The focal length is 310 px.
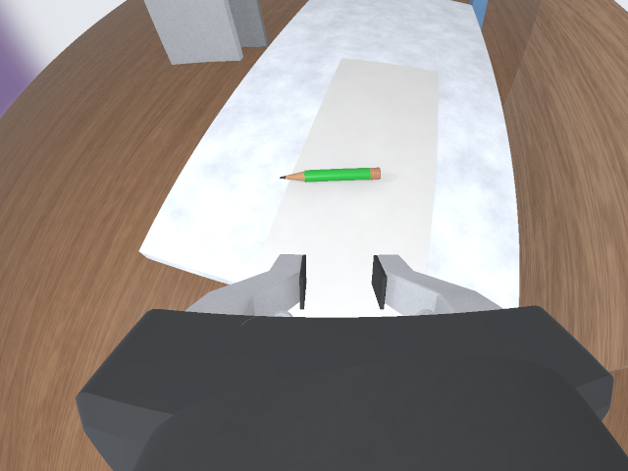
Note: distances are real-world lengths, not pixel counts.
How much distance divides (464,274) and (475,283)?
0.69 inches

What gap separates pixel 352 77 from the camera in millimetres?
537

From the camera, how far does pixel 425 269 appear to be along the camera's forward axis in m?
0.35

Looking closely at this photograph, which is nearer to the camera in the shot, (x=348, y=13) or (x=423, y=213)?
(x=423, y=213)

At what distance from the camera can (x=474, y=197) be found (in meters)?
0.39

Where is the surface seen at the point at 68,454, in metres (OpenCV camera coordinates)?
(-0.976, 0.871, 0.732)

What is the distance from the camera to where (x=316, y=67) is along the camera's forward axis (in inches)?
22.30

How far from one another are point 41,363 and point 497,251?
5.387 ft

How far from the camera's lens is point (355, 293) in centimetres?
34.7

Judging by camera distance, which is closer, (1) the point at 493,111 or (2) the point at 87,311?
(1) the point at 493,111

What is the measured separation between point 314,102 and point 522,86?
861 millimetres

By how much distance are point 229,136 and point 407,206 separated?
0.31 meters

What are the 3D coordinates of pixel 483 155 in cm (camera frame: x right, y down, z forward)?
(26.5, -12.5, 42.6)

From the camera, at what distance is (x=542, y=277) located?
612 mm

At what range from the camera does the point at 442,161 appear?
42.6cm

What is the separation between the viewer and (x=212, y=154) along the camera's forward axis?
474 millimetres

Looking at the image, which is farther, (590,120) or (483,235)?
(590,120)

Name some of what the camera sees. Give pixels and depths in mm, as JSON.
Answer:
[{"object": "marker", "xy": [336, 175], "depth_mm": 409}]
